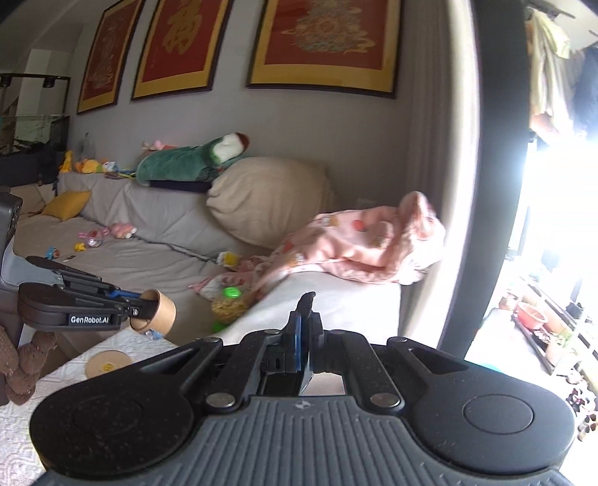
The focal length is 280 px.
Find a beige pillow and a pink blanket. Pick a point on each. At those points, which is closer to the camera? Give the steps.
Beige pillow: at (269, 198), depth ≈ 95.7 cm
Pink blanket: at (359, 247), depth ≈ 55.4 cm
Comparison: 55.4 < 95.7
Answer: pink blanket
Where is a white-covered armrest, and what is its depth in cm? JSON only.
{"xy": [336, 303], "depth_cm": 48.4}
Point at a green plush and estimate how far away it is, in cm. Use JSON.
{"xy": [187, 165], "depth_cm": 99.6}
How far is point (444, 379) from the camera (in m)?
0.060
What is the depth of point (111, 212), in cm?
128.2
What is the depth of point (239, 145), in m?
1.090
